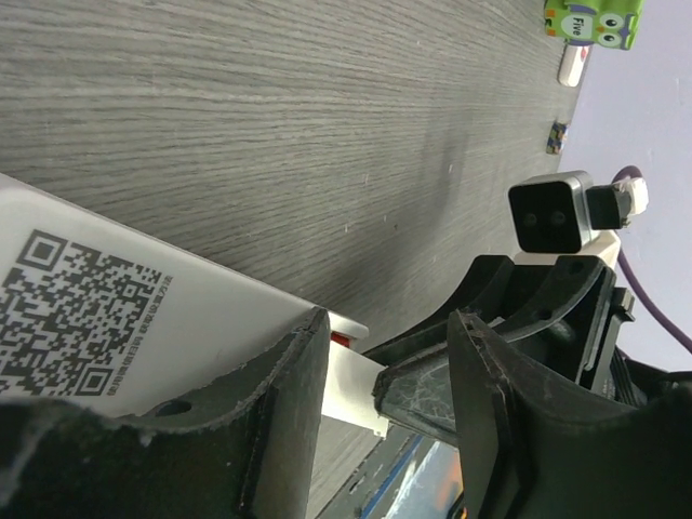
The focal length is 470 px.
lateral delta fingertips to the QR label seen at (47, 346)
left 6.0 cm
